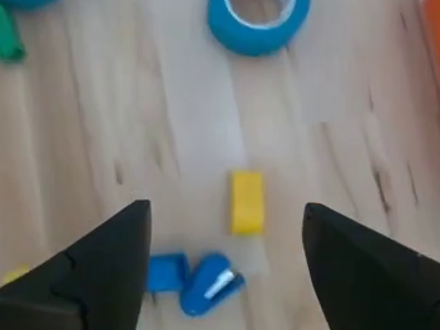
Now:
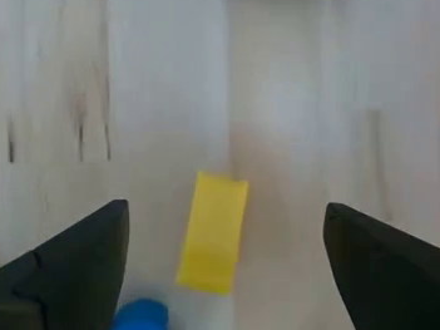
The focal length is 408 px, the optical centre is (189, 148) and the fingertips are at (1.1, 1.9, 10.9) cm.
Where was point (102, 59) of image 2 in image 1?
[165, 118]
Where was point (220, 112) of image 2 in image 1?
[237, 137]
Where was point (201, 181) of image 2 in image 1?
[236, 175]
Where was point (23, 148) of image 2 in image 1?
[126, 175]
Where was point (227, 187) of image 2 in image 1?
[250, 176]
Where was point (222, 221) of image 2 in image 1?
[251, 195]
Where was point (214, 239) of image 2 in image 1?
[249, 207]
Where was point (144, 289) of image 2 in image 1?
[211, 246]
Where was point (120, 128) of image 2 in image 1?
[182, 157]
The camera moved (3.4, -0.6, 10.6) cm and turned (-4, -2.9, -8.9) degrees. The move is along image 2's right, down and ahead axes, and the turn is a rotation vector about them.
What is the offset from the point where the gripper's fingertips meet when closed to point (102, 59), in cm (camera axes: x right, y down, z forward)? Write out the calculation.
Same point in image 1: (165, 118)
Lens distortion: small
Without the rotation = (165, 118) rotated by (4, 2.9, 8.9) degrees = (193, 88)
Disparity in x = 193 - 102 = 91 px
Pixels from centre = 193 - 189 = 4 px
Depth = (focal length * move right - pixels from centre * move ahead) / disparity = (408 * 3.4 - 4 * 10.6) / 91 = (1387.2 - 42.4) / 91 = 1344.8 / 91 = 14.8 cm
Right of the camera = (x - centre x) * depth / focal length = (102 - 189) * 14.8 / 408 = -3.2 cm
Down from the camera = (y - centre y) * depth / focal length = (59 - 148) * 14.8 / 408 = -3.2 cm
Offset = (right, down, depth) - fingertips = (-3.2, -3.2, 14.8) - (1.1, 1.9, 10.9) = (-4.3, -5.1, 3.9) cm
Between the fingers? no
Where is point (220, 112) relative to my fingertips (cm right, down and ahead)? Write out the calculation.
Same point in image 1: (237, 137)
Lens distortion: small
Without the rotation = (237, 137) rotated by (4, 2.9, 8.9) degrees = (262, 118)
Disparity in x = 262 - 220 = 42 px
Pixels from centre = 262 - 189 = 73 px
Depth = (focal length * move right - pixels from centre * move ahead) / disparity = (408 * 3.4 - 73 * 10.6) / 42 = (1387.2 - 773.8) / 42 = 613.4 / 42 = 14.6 cm
Right of the camera = (x - centre x) * depth / focal length = (220 - 189) * 14.6 / 408 = 1.1 cm
Down from the camera = (y - centre y) * depth / focal length = (112 - 148) * 14.6 / 408 = -1.3 cm
Offset = (right, down, depth) - fingertips = (1.1, -1.3, 14.6) - (1.1, 1.9, 10.9) = (0.0, -3.2, 3.7) cm
Between the fingers? no
